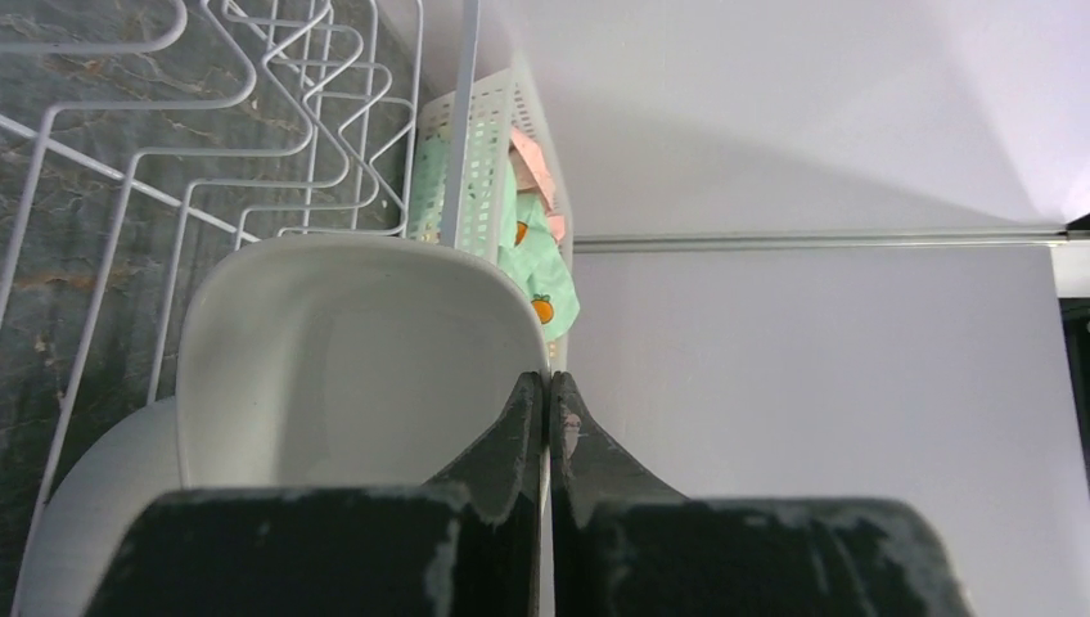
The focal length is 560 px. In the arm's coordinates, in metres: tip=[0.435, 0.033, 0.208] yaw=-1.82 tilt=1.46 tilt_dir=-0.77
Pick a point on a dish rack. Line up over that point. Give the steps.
Dish rack: pixel (278, 54)
Spot straight below the gripper: (253, 383)
Error right in the picture ≈ 0.119 m
Error up in the picture ≈ 0.204 m
Picture right, in the arm's axes = (cos(yaw), sin(yaw)) = (cos(-1.82), sin(-1.82)) = (-0.247, -0.969)
Picture up, in the arm's axes = (-sin(yaw), cos(yaw)) = (0.969, -0.247)
Move = error right * picture right + error up * picture up = 0.119 * (-0.247, -0.969) + 0.204 * (0.969, -0.247) = (0.168, -0.166) m
New position = tip + move = (0.435, 0.033) + (0.168, -0.166) = (0.603, -0.133) m
Distance to move = sqrt(0.168^2 + (-0.166)^2) = 0.236 m
Lined up before the move (within 0.02 m)? 0.236 >= 0.02, so no
